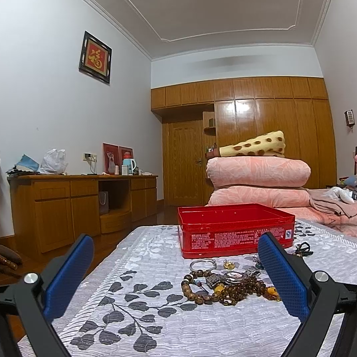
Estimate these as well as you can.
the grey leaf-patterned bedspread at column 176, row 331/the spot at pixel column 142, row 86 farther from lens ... The spot at pixel column 142, row 86
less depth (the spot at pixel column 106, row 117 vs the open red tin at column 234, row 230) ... The open red tin at column 234, row 230
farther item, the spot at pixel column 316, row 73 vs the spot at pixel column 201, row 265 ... The spot at pixel column 316, row 73
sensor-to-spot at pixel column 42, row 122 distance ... 167.7 centimetres
